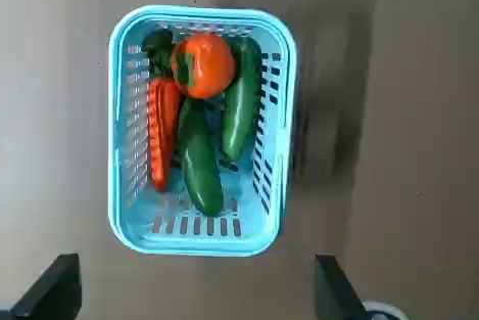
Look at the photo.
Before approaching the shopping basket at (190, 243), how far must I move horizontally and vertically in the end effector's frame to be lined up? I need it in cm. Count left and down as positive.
(+2.8, +11.9)
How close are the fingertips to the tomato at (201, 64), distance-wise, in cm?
35.4
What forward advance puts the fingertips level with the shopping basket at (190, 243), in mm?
281
